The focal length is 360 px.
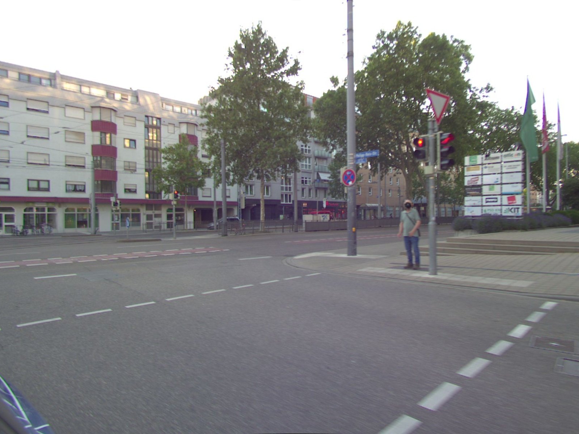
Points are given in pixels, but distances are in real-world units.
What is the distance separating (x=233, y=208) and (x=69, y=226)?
2173 cm

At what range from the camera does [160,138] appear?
48.2 meters

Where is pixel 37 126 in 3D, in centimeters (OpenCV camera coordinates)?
(-2693, -942, 3940)

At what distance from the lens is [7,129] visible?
124 ft

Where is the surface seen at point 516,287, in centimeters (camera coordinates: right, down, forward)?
(416, 126, 649)

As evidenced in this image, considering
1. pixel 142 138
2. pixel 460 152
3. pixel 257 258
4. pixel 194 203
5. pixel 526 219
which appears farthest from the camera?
pixel 194 203

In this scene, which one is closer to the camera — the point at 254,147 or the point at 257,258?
the point at 257,258

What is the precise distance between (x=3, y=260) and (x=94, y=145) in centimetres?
3373

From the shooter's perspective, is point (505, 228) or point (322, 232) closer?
point (505, 228)

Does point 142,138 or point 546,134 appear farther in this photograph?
point 142,138

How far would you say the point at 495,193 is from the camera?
16883mm

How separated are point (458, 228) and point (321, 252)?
23.1 ft

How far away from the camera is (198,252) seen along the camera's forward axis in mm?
15901

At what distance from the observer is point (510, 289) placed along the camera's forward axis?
6.47 meters

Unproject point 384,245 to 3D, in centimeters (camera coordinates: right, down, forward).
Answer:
(508, 147, 1903)

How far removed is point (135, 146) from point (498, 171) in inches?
1655

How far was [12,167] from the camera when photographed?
124 ft

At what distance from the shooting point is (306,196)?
65905 mm

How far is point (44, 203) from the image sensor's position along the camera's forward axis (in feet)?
130

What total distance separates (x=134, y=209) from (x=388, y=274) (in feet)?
143

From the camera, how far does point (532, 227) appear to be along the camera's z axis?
1645 centimetres

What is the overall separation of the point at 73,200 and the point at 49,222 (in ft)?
19.3

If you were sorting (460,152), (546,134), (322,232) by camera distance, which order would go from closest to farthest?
(546,134), (322,232), (460,152)
